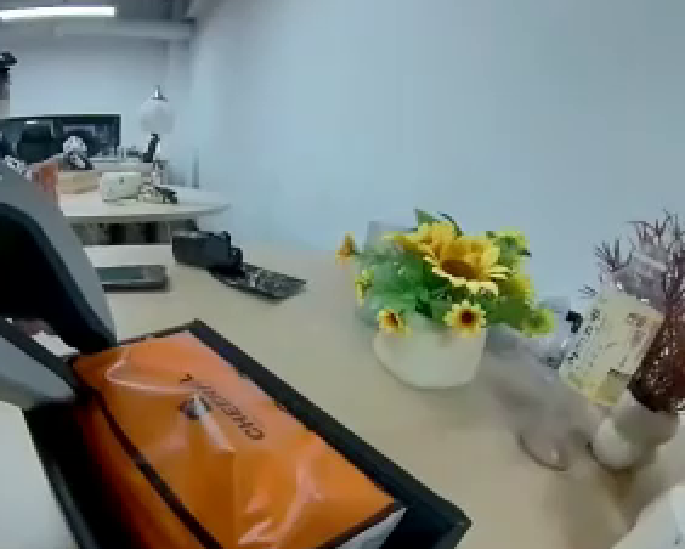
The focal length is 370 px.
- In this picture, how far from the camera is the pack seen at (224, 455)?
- The depth is 11.1 centimeters.
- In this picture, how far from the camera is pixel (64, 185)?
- The depth is 121.6 centimeters.
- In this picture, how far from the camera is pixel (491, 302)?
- The depth is 34.7 centimeters.
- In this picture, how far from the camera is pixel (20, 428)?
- The depth is 19.7 centimeters.
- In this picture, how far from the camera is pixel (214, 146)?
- The depth is 297.0 centimeters.
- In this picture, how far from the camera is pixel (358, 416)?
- The depth is 32.5 centimeters.
